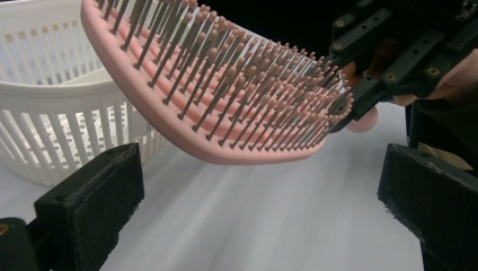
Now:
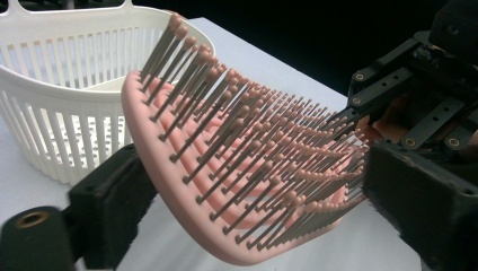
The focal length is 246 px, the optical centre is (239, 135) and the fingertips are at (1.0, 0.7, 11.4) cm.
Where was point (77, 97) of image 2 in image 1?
[61, 94]
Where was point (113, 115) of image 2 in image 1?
[102, 107]
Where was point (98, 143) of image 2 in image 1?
[91, 140]
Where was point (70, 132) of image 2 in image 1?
[59, 134]
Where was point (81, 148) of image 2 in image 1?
[74, 148]
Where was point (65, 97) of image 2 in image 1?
[48, 96]
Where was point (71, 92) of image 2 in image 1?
[54, 89]
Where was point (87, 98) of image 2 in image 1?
[72, 93]
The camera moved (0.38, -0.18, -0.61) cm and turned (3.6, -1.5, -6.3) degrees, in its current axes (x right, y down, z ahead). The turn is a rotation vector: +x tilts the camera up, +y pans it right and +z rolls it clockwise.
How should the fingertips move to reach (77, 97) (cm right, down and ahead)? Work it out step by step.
Match in image 1: (61, 94)
Lens distortion: small
Corrected for the turn = (61, 94) rotated by (-3.6, 1.5, 6.3) degrees = (77, 92)
Shift in y = 92 - 97 = -5 px, too small to triangulate
Depth ≈ 12.8 cm
Right of the camera = (x - centre x) * depth / focal length = (77 - 239) * 12.8 / 246 = -8.4 cm
Down from the camera = (y - centre y) * depth / focal length = (97 - 135) * 12.8 / 246 = -2.0 cm
From the fingertips = (right, down, depth) - fingertips = (-8.4, -2.0, 12.8) - (1.0, 0.7, 11.4) = (-9.4, -2.7, 1.4) cm
If I closed now, would that point be between the fingertips? no
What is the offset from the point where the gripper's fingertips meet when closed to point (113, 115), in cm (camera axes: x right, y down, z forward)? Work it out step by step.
Match in image 1: (102, 107)
Lens distortion: small
Corrected for the turn = (102, 107) rotated by (-3.6, 1.5, 6.3) degrees = (114, 109)
Shift in y = 109 - 115 = -6 px, too small to triangulate
Depth ≈ 14.3 cm
Right of the camera = (x - centre x) * depth / focal length = (113 - 239) * 14.3 / 246 = -7.3 cm
Down from the camera = (y - centre y) * depth / focal length = (115 - 135) * 14.3 / 246 = -1.2 cm
From the fingertips = (right, down, depth) - fingertips = (-7.3, -1.2, 14.3) - (1.0, 0.7, 11.4) = (-8.3, -1.9, 2.9) cm
If I closed now, would that point be between the fingertips? no
